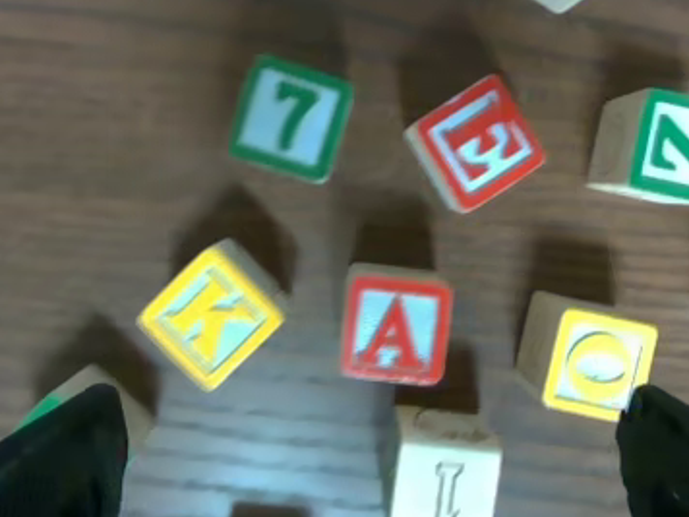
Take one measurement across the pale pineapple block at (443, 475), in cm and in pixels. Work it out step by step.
True size ≈ 3.2 cm
Endpoints: (388, 470), (498, 480)
Apparent size = √((498 − 388)² + (480 − 470)²) = 110 px
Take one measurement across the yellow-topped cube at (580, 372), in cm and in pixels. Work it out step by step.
True size ≈ 3.2 cm
Endpoints: (571, 411), (597, 306)
Apparent size = √((597 − 571)² + (411 − 306)²) = 108 px
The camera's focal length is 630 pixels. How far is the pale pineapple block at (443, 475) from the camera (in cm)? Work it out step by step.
Distance from the camera = focal length × true size / apparent size = 630 × 3.2 / 110 = 18.3 cm
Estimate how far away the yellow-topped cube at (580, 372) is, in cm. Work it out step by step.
Distance from the camera = focal length × true size / apparent size = 630 × 3.2 / 108 = 18.7 cm
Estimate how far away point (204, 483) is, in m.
0.209
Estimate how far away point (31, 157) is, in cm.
20.5
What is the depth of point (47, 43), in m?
0.204
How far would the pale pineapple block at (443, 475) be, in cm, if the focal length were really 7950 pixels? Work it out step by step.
Distance from the camera = focal length × true size / apparent size = 7950 × 3.2 / 110 = 231.3 cm
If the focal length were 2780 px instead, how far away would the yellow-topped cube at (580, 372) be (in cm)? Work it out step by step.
Distance from the camera = focal length × true size / apparent size = 2780 × 3.2 / 108 = 82.4 cm
